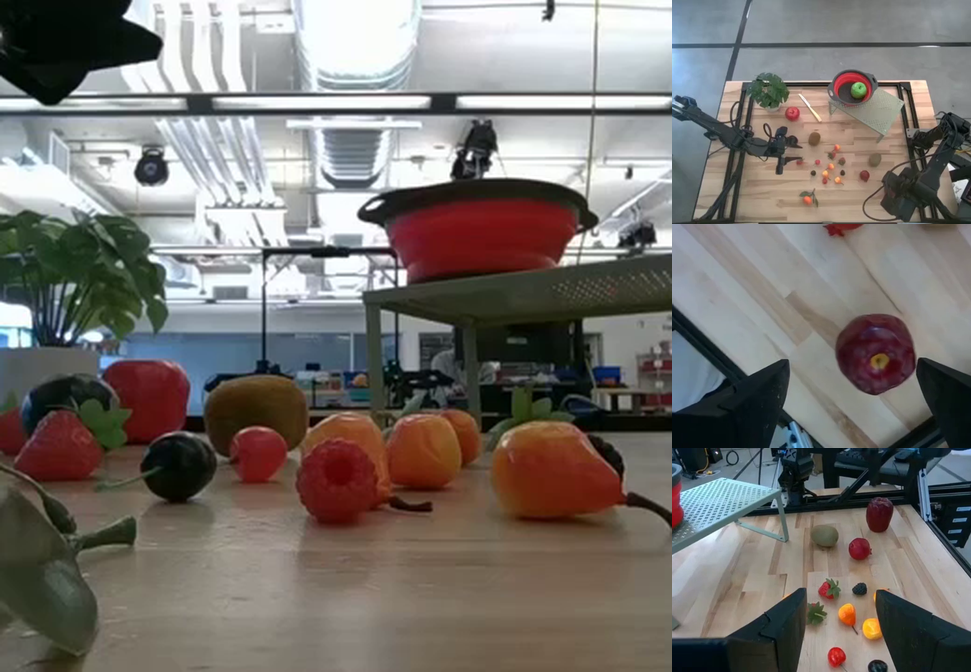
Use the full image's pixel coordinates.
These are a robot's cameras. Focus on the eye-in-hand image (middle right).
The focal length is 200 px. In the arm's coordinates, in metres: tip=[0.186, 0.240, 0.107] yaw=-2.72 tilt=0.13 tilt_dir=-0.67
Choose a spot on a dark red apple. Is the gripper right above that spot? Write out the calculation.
Dark red apple: at (875, 353)
Spot straight below the gripper: (856, 345)
Offset right in the picture ≈ 0.014 m
Offset up in the picture ≈ -0.006 m
Picture right, in the arm's axes = (cos(yaw), sin(yaw)) = (cos(-2.72), sin(-2.72)) = (-0.912, -0.409)
Picture up, in the arm's axes = (-sin(yaw), cos(yaw)) = (0.409, -0.912)
Move = offset right · picture right + offset up · picture up = 0.014 · (-0.912, -0.409) + (-0.006) · (0.409, -0.912) = (-0.015, 0.000) m
Target = tip + move = (0.186, 0.240) + (-0.015, 0.000) = (0.171, 0.240) m
Distance to move = √((-0.015)² + 0.000²) = 0.015 m
Lined up (within 0.02 m)? 0.015 < 0.02, so yes
